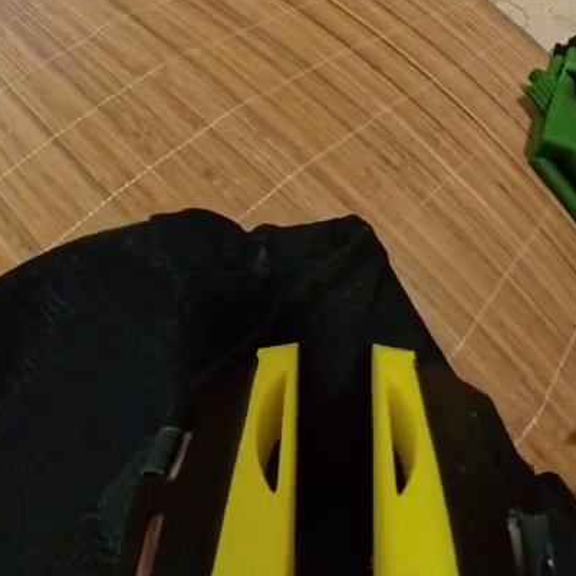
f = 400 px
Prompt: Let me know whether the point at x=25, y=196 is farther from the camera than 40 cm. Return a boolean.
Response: False

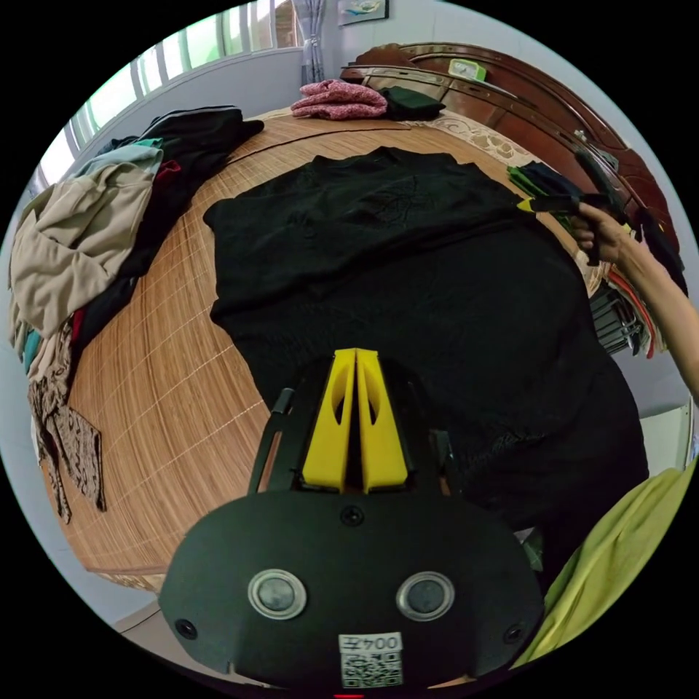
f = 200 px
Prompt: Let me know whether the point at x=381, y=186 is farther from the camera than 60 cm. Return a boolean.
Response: False

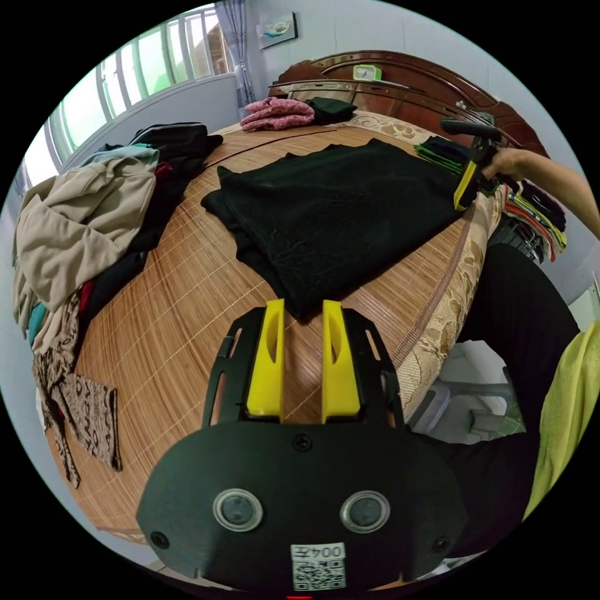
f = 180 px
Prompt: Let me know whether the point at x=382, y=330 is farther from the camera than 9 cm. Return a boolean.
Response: True

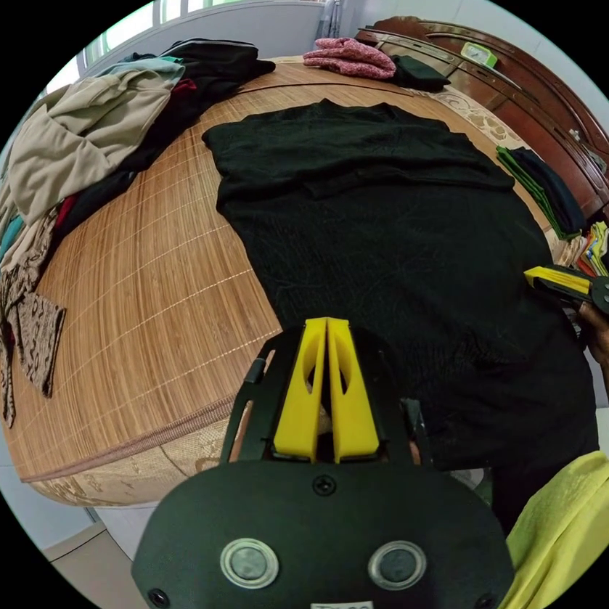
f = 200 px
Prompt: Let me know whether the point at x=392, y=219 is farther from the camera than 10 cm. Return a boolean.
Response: True

